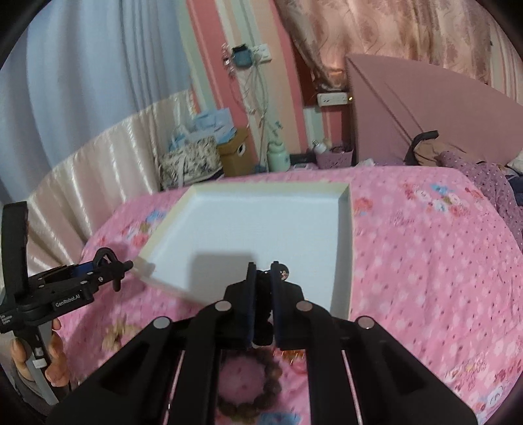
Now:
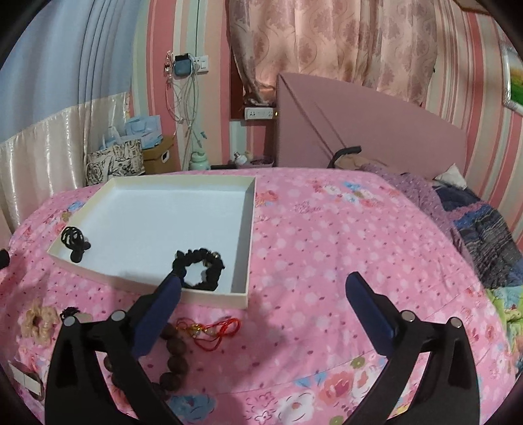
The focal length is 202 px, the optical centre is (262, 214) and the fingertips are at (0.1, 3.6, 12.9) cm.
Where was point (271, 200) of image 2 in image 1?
[365, 209]
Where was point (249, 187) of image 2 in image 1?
[342, 194]
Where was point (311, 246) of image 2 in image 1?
[405, 266]
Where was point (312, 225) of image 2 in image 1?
[407, 241]
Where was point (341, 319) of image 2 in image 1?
[422, 346]
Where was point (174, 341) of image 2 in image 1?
[271, 366]
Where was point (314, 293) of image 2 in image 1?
[404, 319]
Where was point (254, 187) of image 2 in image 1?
[349, 195]
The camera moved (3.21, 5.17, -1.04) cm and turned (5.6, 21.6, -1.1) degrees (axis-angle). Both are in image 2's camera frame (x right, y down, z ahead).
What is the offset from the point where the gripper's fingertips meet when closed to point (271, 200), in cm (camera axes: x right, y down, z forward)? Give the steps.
Match in image 1: (365, 209)
Lens distortion: small
With the camera's turn undone = (365, 209) rotated by (-5.6, -21.6, 1.1) degrees = (281, 230)
Parallax in y = 230 - 200 = 30 px
Pixels from centre = 230 - 214 = 16 px
Depth = (focal length · move down - pixels from centre · move ahead) / parallax = (202 · 5.17 - 16 · (-1.04)) / 30 = (1044.34 - (-16.64)) / 30 = 1060.98 / 30 = 35.4 cm
Right of the camera = (x - centre x) · depth / focal length = (271 - 262) · 35.4 / 202 = 1.6 cm
Down from the camera = (y - centre y) · depth / focal length = (200 - 214) · 35.4 / 202 = -2.5 cm
Offset = (right, down, depth) - fingertips = (1.6, -2.5, 35.4) - (0.1, 3.6, 12.9) = (1.5, -6.1, 22.5) cm
Is that point where the fingertips would close? no
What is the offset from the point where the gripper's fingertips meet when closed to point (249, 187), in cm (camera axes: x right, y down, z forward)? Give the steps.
Match in image 1: (342, 194)
Lens distortion: small
With the camera's turn undone = (342, 194) rotated by (-5.6, -21.6, 1.1) degrees = (262, 215)
Parallax in y = 215 - 187 = 28 px
Pixels from centre = 215 - 214 = 1 px
Depth = (focal length · move down - pixels from centre · move ahead) / parallax = (202 · 5.17 - 1 · (-1.04)) / 28 = (1044.34 - (-1.04)) / 28 = 1045.38 / 28 = 37.3 cm
Right of the camera = (x - centre x) · depth / focal length = (249 - 262) · 37.3 / 202 = -2.4 cm
Down from the camera = (y - centre y) · depth / focal length = (187 - 214) · 37.3 / 202 = -5.0 cm
Offset = (right, down, depth) - fingertips = (-2.4, -5.0, 37.3) - (0.1, 3.6, 12.9) = (-2.5, -8.6, 24.4) cm
Is that point where the fingertips would close? no
